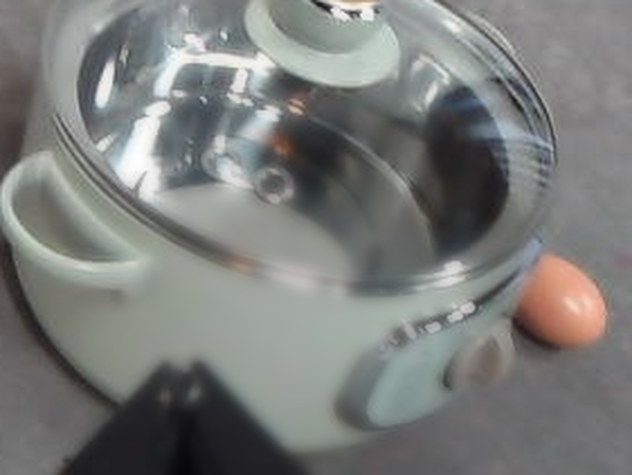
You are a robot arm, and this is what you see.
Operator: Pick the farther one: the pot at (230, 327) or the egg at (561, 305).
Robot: the egg
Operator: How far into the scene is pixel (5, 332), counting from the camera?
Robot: 48.8 centimeters
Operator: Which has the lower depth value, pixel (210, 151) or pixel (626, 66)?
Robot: pixel (210, 151)
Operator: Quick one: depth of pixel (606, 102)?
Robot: 77.1 centimeters
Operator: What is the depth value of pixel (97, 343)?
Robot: 43.3 centimeters
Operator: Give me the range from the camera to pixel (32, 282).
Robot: 45.3 centimeters
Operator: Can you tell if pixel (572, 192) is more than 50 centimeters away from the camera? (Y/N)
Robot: Y
